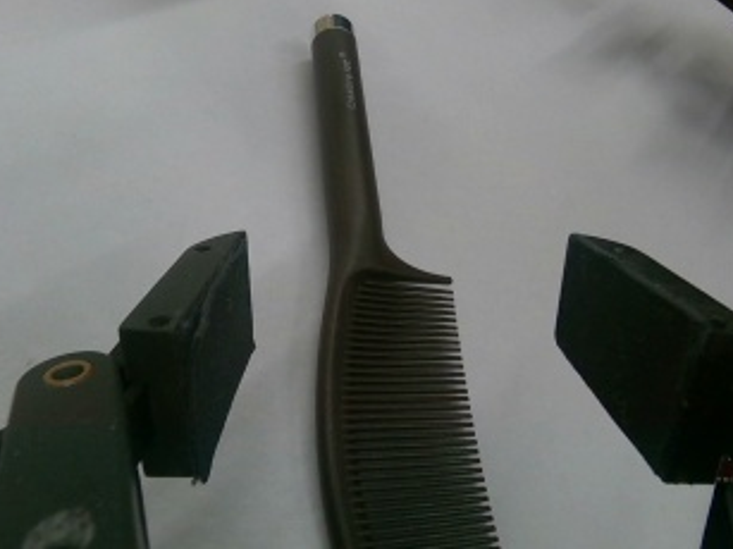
### Which is nearer in depth, the dark comb or the handle at x=359, y=247?
the dark comb

### Could a parallel gripper set to 0.3 inches close around the handle at x=359, y=247?
nope

